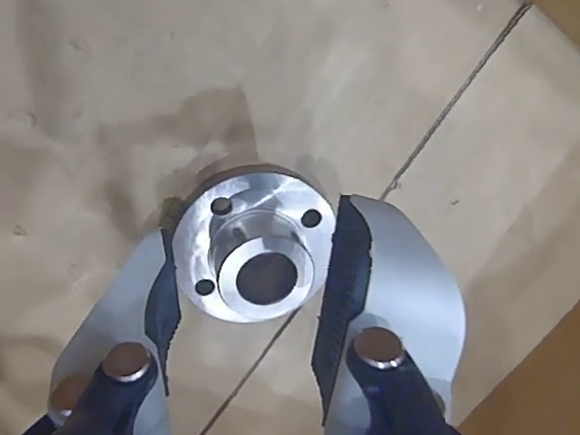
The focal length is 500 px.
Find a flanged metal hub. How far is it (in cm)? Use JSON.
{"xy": [252, 225], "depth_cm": 14.1}
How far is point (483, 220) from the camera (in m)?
0.18
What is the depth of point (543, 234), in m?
0.19
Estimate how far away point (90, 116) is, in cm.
13.6
